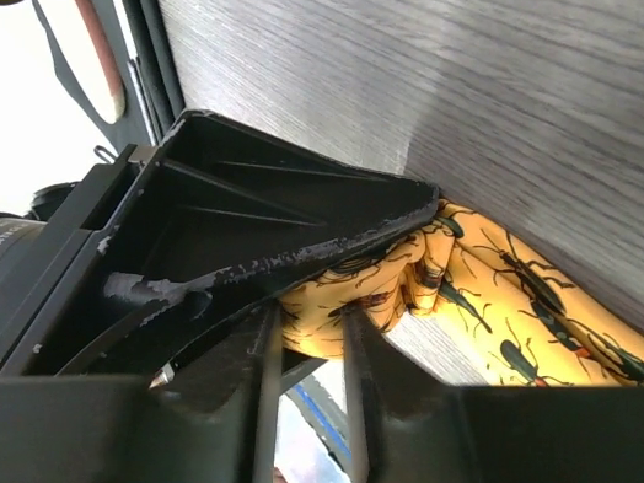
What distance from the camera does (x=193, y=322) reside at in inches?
4.49

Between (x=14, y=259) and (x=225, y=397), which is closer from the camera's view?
(x=225, y=397)

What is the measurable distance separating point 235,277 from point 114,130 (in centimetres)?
48.7

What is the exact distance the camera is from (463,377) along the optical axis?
0.19 m

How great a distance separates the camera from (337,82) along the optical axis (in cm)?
16.7

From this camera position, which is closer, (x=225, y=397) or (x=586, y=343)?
(x=225, y=397)

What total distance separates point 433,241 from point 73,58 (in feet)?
1.64

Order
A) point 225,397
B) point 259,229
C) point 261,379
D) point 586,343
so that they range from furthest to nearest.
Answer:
point 259,229 > point 586,343 > point 261,379 > point 225,397

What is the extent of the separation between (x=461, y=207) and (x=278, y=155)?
0.189 feet

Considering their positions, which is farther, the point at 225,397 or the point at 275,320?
the point at 275,320

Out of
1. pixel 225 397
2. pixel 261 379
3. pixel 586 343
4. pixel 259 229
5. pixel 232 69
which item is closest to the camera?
pixel 225 397

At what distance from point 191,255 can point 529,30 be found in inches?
3.77

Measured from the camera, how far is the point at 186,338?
11.4 cm

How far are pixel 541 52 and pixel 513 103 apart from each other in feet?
0.04

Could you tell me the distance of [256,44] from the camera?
0.20 metres

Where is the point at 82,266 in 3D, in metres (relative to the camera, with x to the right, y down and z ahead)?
(-0.053, 0.005, 0.106)

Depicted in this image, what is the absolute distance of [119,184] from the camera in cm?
14.1

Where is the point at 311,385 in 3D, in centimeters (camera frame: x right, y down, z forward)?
(-0.9, 11.6, 38.7)

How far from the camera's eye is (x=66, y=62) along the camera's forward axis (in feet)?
1.93

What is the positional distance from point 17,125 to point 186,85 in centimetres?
57.3

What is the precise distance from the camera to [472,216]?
0.14 meters

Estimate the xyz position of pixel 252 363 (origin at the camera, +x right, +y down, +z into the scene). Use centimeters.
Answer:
(-1.3, 2.4, 9.3)

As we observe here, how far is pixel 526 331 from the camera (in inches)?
4.93
